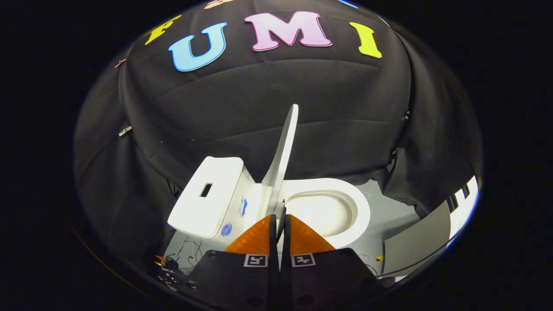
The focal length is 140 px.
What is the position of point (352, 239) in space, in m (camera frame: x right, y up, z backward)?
(0.275, -0.337, -0.406)

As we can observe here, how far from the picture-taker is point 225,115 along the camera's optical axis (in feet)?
2.14

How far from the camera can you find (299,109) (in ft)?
2.15

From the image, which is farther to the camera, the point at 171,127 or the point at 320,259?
the point at 171,127

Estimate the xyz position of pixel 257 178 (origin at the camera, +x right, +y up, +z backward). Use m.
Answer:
(-0.156, -0.135, -0.976)

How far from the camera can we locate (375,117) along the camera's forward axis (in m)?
0.67

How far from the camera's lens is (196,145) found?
2.487 ft

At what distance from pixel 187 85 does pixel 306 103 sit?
0.62m

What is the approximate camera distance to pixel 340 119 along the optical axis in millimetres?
694

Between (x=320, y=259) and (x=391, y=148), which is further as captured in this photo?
(x=391, y=148)

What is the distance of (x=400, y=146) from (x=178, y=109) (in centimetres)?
153.3

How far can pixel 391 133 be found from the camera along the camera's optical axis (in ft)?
2.44

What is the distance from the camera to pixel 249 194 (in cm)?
57.1

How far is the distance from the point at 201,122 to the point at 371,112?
953mm

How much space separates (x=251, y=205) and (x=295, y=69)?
0.71 metres

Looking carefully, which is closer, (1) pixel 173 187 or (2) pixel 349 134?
(2) pixel 349 134

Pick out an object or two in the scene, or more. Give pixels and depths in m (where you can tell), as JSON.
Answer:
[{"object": "lid", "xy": [283, 160]}, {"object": "toilet", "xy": [361, 211], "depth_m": 0.459}, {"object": "floor", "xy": [389, 216], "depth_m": 0.797}, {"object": "grey panel", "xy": [417, 239]}, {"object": "black cloth wall", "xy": [337, 112], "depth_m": 0.664}, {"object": "tank", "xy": [207, 198], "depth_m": 0.392}]

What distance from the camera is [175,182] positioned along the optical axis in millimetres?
877
